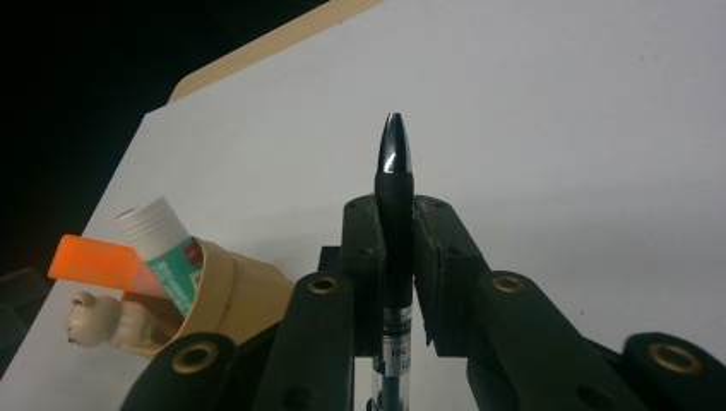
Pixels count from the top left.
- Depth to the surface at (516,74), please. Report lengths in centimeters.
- It's 23.4 cm away.
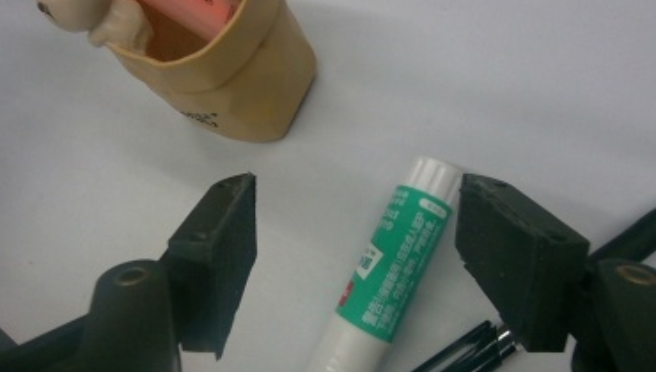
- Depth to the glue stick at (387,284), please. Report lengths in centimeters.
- It's 14.3 cm away.
